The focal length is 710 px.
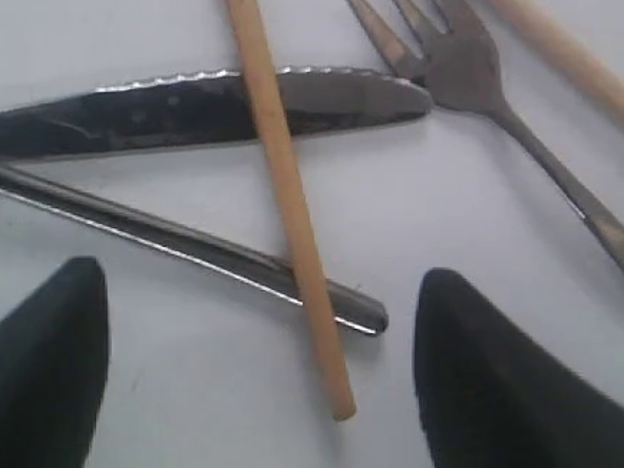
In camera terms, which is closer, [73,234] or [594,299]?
[73,234]

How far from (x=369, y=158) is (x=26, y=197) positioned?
0.086m

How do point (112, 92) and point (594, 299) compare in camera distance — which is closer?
point (112, 92)

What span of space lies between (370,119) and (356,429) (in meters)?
0.086

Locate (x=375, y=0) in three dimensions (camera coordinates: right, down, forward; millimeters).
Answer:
(16, -59, 174)

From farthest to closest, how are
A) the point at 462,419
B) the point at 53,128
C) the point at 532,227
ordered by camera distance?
1. the point at 532,227
2. the point at 53,128
3. the point at 462,419

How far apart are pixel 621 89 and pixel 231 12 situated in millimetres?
109

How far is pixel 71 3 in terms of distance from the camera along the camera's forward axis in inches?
6.21

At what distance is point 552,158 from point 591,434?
0.131 metres

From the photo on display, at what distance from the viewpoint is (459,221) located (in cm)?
19.8

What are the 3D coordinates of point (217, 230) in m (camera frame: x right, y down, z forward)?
(-0.024, -0.001, 0.179)

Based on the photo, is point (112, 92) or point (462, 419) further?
point (112, 92)

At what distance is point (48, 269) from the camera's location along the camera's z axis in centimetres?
17.1

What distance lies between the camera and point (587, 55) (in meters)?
0.191

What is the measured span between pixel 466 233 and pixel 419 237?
14 mm

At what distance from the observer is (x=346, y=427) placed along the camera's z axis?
0.201 m

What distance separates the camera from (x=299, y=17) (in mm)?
172

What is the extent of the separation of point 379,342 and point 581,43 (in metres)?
0.097

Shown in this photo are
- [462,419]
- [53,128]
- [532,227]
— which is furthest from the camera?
[532,227]

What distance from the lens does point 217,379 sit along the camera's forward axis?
0.191m

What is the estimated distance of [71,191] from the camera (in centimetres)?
16.5

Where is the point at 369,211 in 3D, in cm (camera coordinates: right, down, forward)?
(1.5, -0.6, 19.0)

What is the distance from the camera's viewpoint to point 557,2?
187mm
